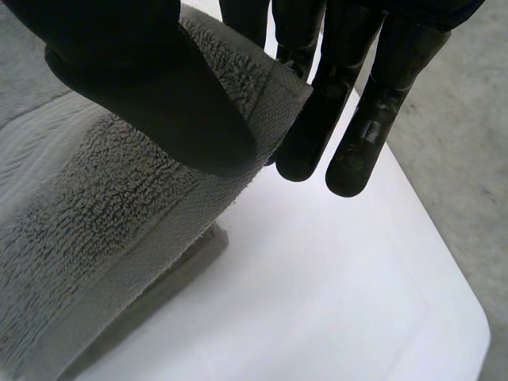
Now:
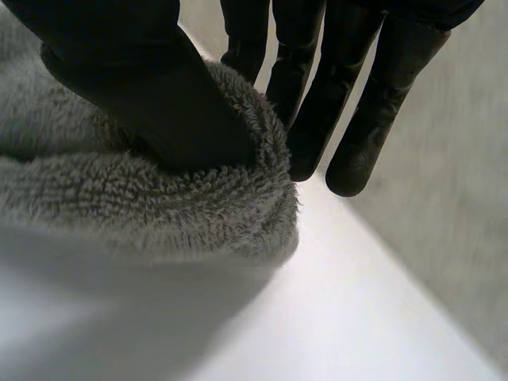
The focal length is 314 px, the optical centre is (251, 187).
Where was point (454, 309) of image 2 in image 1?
[448, 234]
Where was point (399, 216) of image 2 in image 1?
[421, 143]
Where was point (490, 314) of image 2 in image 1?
[478, 244]
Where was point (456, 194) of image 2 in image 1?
[483, 130]
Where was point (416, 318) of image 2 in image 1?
[400, 234]
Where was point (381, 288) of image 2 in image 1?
[374, 204]
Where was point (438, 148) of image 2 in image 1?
[480, 78]
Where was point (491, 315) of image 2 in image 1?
[479, 245]
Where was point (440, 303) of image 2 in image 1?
[436, 227]
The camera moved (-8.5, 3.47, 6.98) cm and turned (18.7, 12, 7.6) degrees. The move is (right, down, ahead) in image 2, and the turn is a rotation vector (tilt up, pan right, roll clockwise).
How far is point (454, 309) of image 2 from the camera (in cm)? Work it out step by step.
Match in image 1: (448, 234)
Lens distortion: small
Corrected for the turn = (448, 234) rotated by (-18.7, -12, -7.6) degrees = (389, 314)
Shift in x = 389 - 454 = -65 px
Pixels from centre = 389 - 251 = 138 px
Depth = (focal length * move right - pixels from centre * move ahead) / shift = (314 * (-8.5) - 138 * 6.98) / (-65) = (-2669 - 963.24) / (-65) = -3632.24 / (-65) = 55.9 cm
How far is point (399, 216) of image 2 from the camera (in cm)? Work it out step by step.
Match in image 1: (421, 143)
Lens distortion: small
Corrected for the turn = (421, 143) rotated by (-18.7, -12, -7.6) degrees = (343, 230)
Shift in x = 343 - 399 = -56 px
Pixels from centre = 343 - 251 = 92 px
Depth = (focal length * move right - pixels from centre * move ahead) / shift = (314 * (-8.5) - 92 * 6.98) / (-56) = (-2669 - 642.16) / (-56) = -3311.16 / (-56) = 59.1 cm
